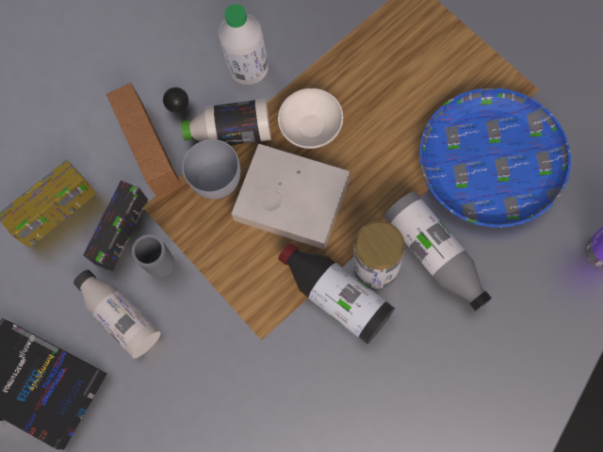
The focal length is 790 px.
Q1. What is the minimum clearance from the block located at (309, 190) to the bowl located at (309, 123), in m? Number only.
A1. 0.016

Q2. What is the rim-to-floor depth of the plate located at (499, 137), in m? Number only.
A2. 0.023

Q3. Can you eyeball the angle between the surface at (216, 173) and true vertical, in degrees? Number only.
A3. 90

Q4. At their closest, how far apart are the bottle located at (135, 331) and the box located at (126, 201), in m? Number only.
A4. 0.013

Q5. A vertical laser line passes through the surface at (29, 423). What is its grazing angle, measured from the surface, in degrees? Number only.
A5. 90

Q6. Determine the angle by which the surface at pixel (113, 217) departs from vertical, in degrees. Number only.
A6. 90

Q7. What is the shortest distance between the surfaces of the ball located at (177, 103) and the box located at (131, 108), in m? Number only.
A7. 0.029

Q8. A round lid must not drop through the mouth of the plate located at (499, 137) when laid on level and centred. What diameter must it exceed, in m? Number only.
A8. 0.211

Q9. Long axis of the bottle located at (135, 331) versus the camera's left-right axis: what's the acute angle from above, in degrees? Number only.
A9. 44

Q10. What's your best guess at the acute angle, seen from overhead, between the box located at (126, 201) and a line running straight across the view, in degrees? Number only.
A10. 67

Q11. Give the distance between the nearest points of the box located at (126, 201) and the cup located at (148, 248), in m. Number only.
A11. 0.036

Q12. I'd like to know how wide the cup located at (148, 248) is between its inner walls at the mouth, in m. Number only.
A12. 0.038

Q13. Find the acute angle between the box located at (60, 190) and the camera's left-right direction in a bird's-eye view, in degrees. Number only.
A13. 41

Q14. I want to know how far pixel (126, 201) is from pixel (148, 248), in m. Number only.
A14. 0.073

